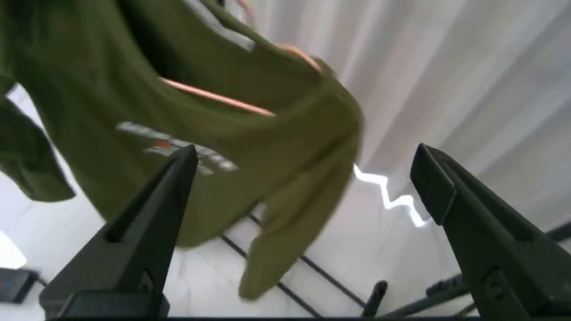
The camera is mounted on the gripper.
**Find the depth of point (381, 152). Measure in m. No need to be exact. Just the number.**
1.3

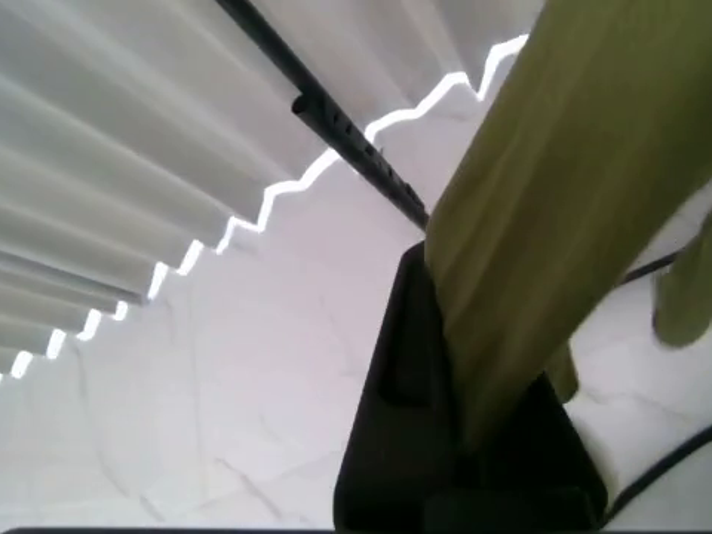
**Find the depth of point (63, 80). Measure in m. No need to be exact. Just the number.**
1.1

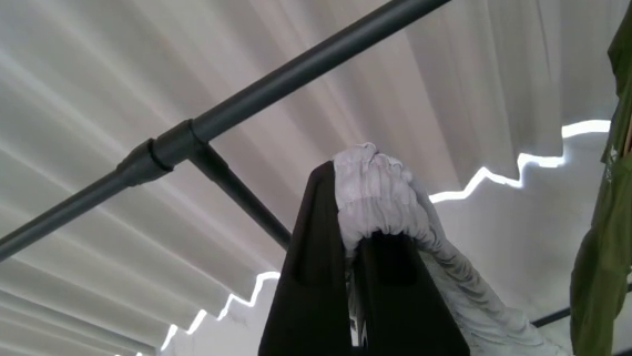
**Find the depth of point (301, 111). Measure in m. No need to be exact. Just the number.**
1.1

